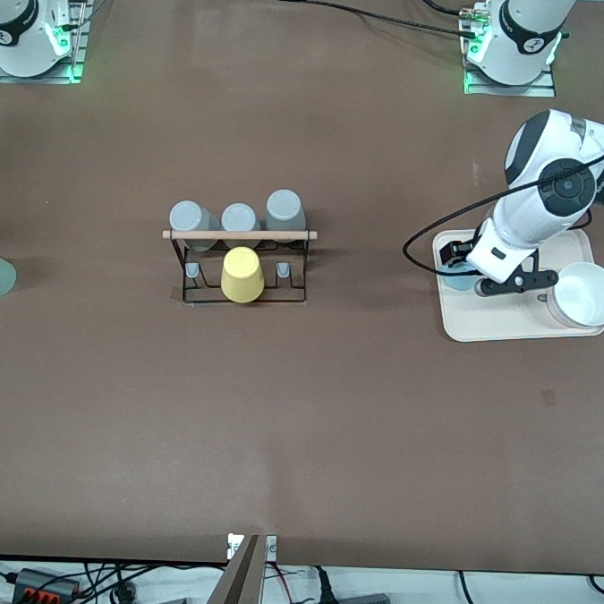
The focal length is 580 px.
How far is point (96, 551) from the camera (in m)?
0.964
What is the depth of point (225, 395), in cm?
105.0
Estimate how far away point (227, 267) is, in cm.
95.8
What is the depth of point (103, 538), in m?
0.968
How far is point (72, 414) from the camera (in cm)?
103.9
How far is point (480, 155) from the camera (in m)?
1.205
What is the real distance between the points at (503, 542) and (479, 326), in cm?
37.0
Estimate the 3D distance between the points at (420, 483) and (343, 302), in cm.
34.6
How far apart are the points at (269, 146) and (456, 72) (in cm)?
45.2
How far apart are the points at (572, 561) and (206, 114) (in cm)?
106.8
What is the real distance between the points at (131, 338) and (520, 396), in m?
0.715
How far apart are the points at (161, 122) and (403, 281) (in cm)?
60.2
